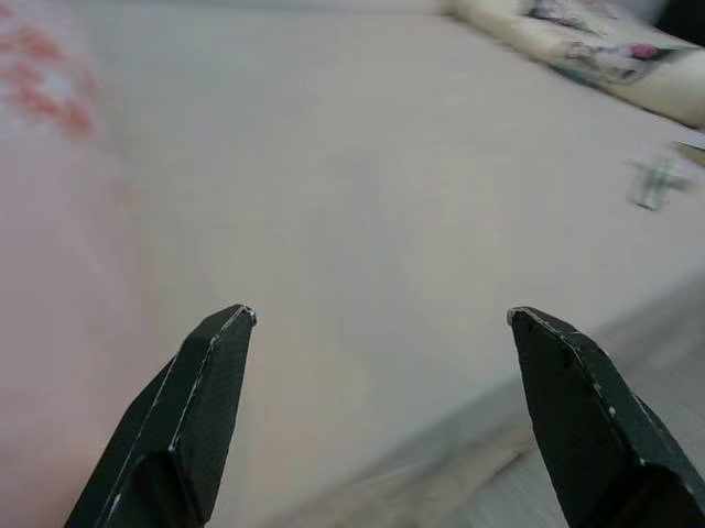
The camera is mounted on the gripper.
(1) How far does the camera sit from the spot at pixel (x=405, y=466)?
a: 20 centimeters
b: 79 centimeters
c: 31 centimeters
d: 50 centimeters
Solution: c: 31 centimeters
(2) does the camera sit more than 170 centimeters from the spot at pixel (x=299, y=31)
a: No
b: Yes
Solution: a: No
(3) Of the spot at pixel (x=586, y=92) and the spot at pixel (x=650, y=194), which is a longer way from the camera?
a: the spot at pixel (x=586, y=92)
b: the spot at pixel (x=650, y=194)
Solution: a: the spot at pixel (x=586, y=92)
(4) Camera distance of the spot at pixel (x=665, y=465)?
a: 3 centimeters
b: 14 centimeters
c: 6 centimeters
Solution: c: 6 centimeters
(5) Figure out whether the spot at pixel (x=458, y=419) or the spot at pixel (x=672, y=127) is nearer the camera.
a: the spot at pixel (x=458, y=419)
b: the spot at pixel (x=672, y=127)
Solution: a: the spot at pixel (x=458, y=419)
